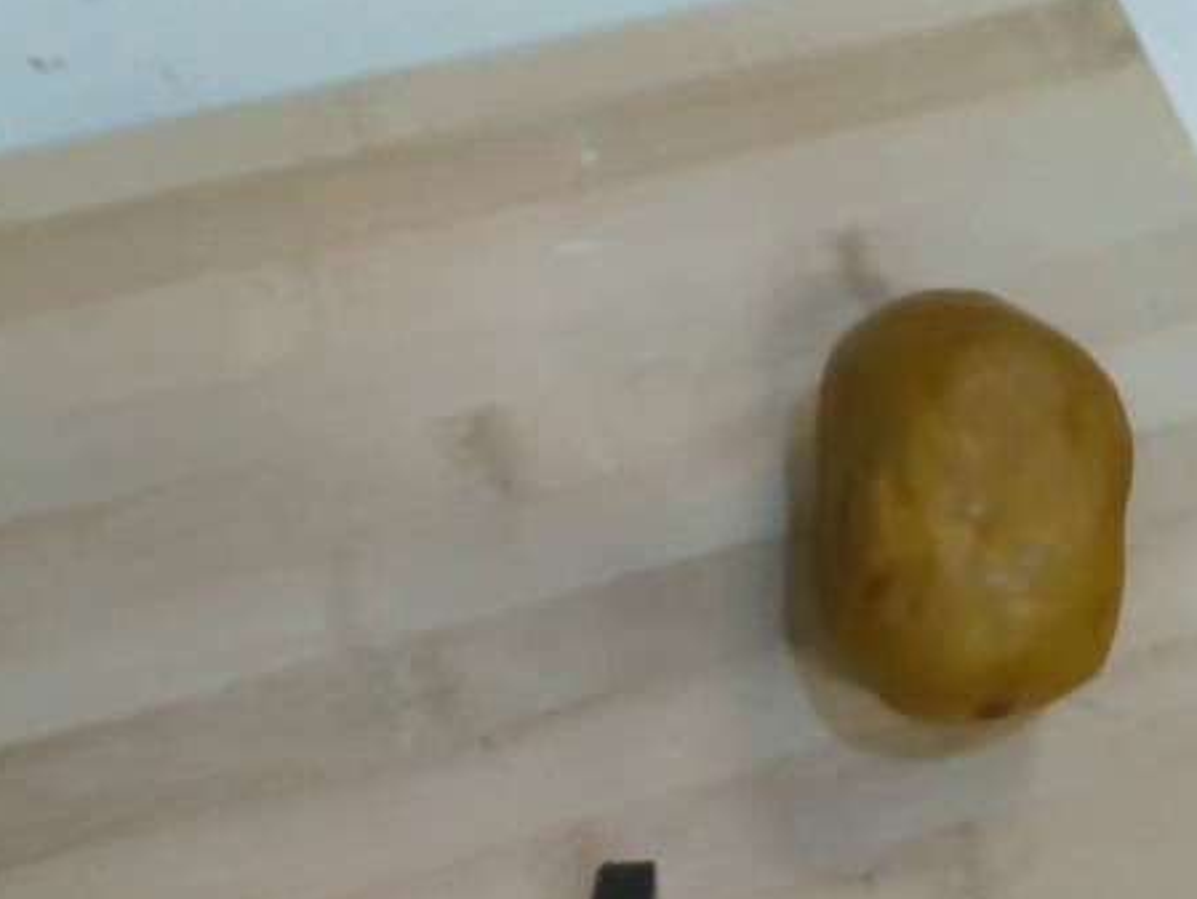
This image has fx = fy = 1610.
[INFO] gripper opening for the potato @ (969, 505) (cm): 6.3
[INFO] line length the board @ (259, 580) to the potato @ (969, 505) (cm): 14.9
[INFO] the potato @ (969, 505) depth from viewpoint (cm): 30.2
